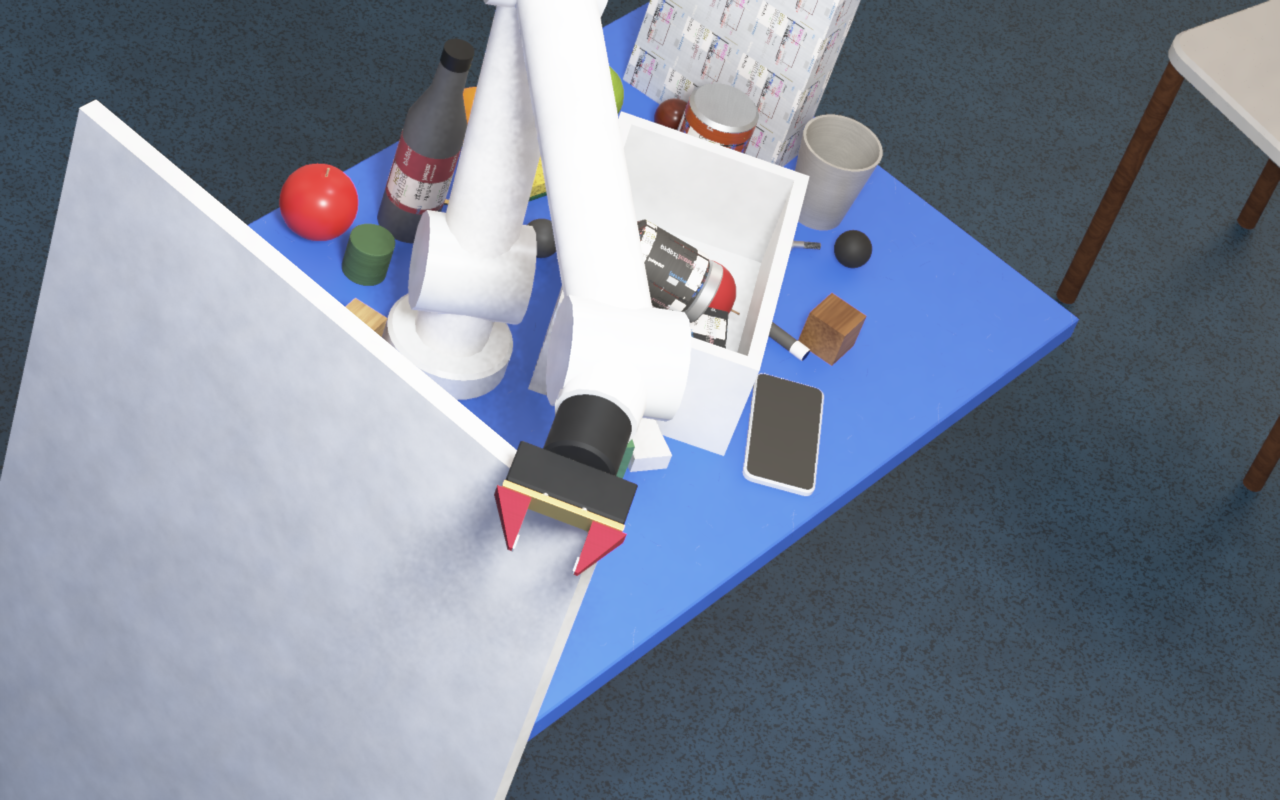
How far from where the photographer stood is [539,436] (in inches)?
135.90

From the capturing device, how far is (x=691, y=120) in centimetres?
368.7

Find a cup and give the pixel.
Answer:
(834,168)

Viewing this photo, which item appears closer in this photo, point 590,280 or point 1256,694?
point 590,280

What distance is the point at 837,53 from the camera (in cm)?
374.5

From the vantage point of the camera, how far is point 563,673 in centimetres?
325.2

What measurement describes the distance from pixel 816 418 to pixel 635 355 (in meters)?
0.560

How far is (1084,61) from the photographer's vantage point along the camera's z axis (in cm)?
537.3

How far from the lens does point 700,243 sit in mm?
3703

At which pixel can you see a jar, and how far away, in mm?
[677,272], 3460 mm

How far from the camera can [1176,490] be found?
477.0 cm

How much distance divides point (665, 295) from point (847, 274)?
1.082 feet

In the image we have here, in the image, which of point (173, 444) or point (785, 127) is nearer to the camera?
point (173, 444)

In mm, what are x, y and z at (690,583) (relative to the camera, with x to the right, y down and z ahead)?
(47, 171, 3371)

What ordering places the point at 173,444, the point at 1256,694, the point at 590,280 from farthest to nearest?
the point at 1256,694
the point at 173,444
the point at 590,280

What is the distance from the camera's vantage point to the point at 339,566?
3.217m

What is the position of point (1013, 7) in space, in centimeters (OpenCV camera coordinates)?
(55.9, -58.8, 541.9)

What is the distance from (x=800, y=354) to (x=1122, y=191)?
4.351ft

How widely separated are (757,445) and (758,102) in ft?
1.427
